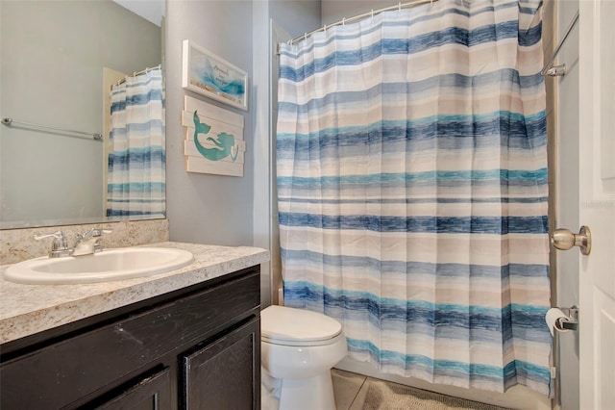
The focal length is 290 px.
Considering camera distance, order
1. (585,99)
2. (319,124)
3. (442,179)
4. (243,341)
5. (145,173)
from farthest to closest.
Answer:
(319,124), (442,179), (145,173), (243,341), (585,99)

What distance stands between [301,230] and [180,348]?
1087 mm

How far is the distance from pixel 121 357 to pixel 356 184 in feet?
4.14

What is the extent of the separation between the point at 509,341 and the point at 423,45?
4.79 feet

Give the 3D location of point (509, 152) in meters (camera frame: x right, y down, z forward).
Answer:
(0.92, -0.24, 1.32)

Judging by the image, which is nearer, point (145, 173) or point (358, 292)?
point (145, 173)

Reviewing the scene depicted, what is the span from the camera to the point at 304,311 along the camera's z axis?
5.09ft

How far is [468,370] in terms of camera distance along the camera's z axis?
4.50 ft

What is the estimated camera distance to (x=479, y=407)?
59.1 inches

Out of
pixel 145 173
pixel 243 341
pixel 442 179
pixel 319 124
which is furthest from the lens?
pixel 319 124

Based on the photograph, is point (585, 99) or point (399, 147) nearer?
point (585, 99)

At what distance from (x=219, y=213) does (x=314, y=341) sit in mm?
796

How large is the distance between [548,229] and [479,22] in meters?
0.99

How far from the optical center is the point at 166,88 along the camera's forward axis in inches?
50.7

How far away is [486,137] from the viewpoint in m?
1.33

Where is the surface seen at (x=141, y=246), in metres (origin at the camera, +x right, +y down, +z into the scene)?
(-0.63, 0.16, 1.10)

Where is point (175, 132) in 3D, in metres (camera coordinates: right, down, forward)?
(-0.60, -0.33, 1.32)

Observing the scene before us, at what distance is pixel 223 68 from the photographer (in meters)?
1.53

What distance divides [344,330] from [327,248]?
47cm

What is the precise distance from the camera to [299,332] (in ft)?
4.21

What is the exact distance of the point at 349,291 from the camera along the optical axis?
163 centimetres

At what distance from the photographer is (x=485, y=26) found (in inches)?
52.4
